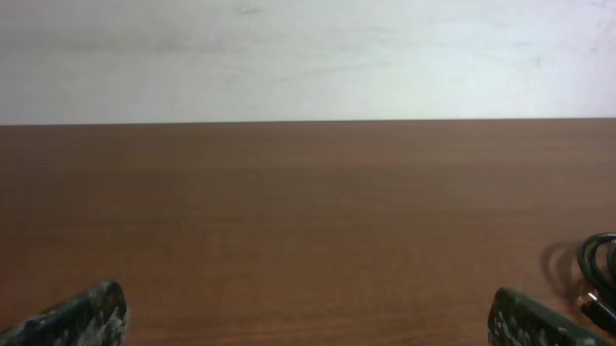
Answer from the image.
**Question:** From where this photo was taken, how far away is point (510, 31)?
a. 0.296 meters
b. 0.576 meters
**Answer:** b

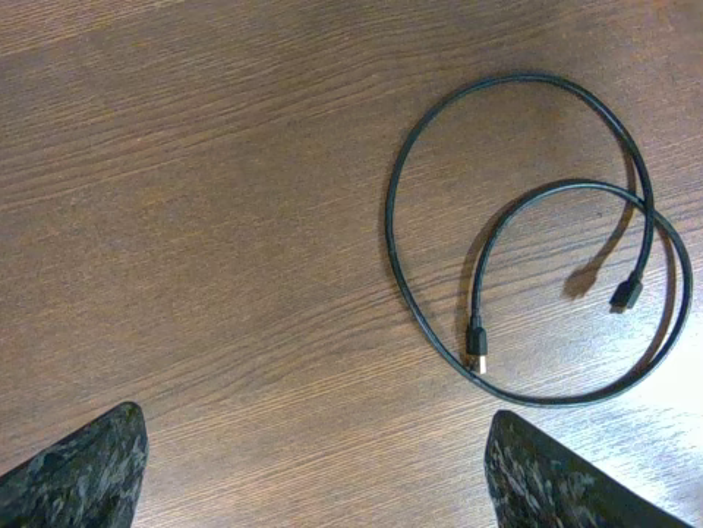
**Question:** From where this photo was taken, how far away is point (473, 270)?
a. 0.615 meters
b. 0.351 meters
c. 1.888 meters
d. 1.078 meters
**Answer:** b

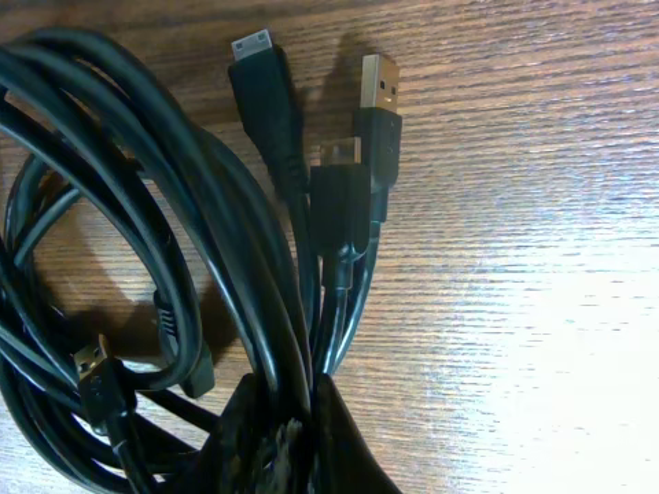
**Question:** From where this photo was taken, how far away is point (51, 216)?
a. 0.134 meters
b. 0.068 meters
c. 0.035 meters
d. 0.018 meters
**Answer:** a

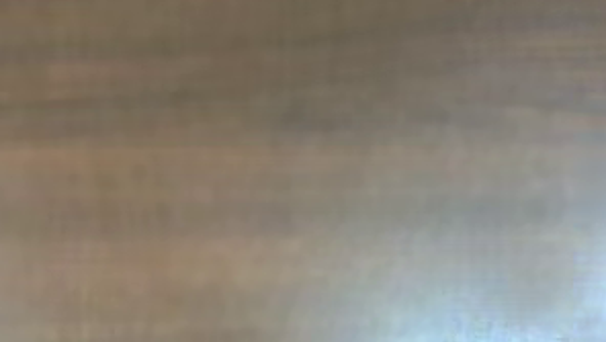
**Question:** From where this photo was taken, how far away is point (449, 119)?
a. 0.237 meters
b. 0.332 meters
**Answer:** b

